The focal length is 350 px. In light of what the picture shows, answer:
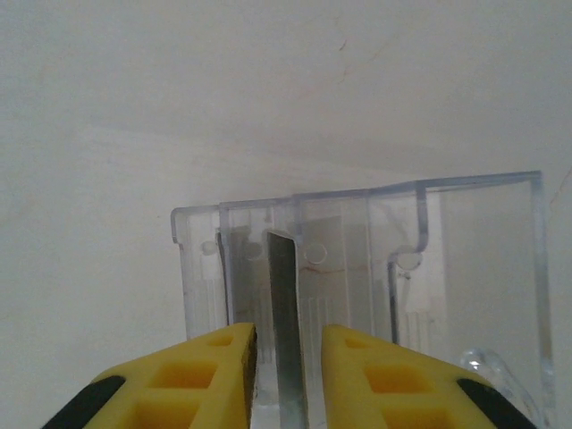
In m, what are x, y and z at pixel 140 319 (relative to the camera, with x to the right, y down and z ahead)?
(-0.069, 0.051, 0.169)

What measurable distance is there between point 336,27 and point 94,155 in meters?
0.131

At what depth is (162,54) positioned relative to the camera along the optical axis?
16.7 cm

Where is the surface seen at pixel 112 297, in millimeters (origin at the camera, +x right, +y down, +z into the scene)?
(-84, 40, 169)

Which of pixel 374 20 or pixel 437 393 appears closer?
pixel 437 393

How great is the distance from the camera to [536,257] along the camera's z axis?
0.523 ft

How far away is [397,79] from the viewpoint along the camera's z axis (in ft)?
0.529

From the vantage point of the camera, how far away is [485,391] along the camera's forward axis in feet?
0.201

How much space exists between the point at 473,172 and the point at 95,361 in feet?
0.660

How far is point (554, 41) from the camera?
0.517ft

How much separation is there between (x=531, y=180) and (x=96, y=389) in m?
0.182

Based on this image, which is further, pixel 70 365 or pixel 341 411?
pixel 70 365

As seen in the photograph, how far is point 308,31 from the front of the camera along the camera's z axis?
0.163 metres

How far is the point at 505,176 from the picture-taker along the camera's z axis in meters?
0.159

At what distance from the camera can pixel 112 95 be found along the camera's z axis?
16.9cm

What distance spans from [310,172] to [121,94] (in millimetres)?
99

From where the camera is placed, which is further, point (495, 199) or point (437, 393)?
point (495, 199)
